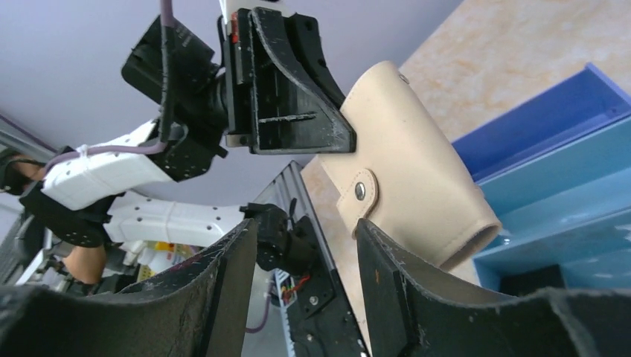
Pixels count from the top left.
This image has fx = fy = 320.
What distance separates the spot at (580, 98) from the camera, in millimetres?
About 331mm.
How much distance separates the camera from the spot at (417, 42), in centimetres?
I'd say 71.4cm.
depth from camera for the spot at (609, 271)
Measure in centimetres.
Around 27.8cm.
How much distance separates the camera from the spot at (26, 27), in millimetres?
Around 543mm.
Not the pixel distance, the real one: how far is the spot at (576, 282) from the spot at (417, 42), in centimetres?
Straight line: 58.5cm.
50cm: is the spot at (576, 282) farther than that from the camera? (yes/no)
No.
